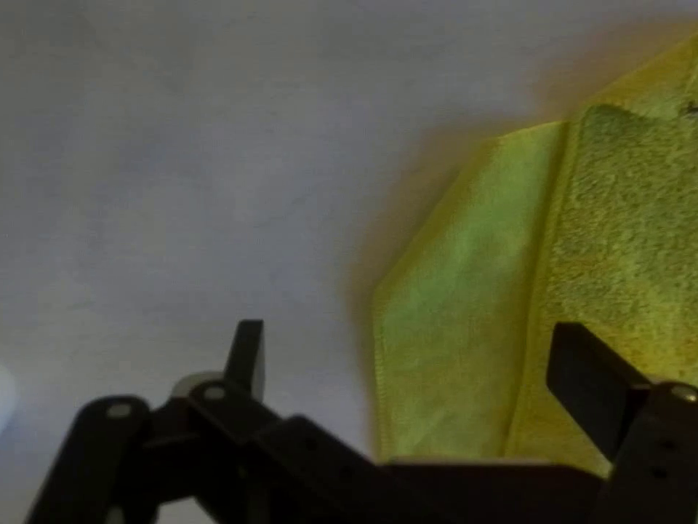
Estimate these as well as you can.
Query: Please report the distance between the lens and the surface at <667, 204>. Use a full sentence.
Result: The depth of the surface at <667, 204> is 23.7 cm.
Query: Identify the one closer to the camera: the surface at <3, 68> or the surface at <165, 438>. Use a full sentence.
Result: Looking at the surface at <3, 68> and the surface at <165, 438>, what sits nearer the lens is the surface at <165, 438>.
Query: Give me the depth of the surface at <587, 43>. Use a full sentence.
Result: The surface at <587, 43> has a depth from the camera of 22.4 cm.
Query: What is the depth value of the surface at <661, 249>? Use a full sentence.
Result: From the lens, the surface at <661, 249> is about 24.3 cm away.
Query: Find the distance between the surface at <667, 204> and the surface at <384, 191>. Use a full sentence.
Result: The straight-line distance between the surface at <667, 204> and the surface at <384, 191> is 11.8 cm.
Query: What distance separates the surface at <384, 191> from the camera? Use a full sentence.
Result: The surface at <384, 191> has a depth from the camera of 24.8 cm.
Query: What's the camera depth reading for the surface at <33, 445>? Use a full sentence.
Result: The camera is separated from the surface at <33, 445> by 30.9 cm.
